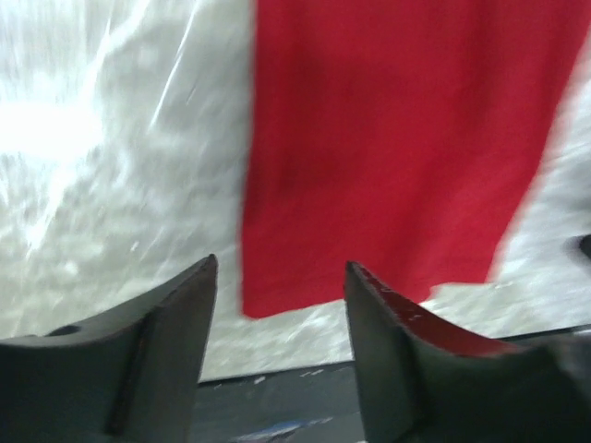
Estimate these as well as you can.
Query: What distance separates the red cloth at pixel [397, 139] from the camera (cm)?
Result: 22.2cm
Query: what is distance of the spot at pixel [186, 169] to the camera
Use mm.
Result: 192mm
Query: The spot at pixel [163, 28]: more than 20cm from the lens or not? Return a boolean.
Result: false
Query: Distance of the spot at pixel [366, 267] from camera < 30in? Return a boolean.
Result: true
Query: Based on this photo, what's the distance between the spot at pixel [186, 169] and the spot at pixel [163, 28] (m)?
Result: 0.067m
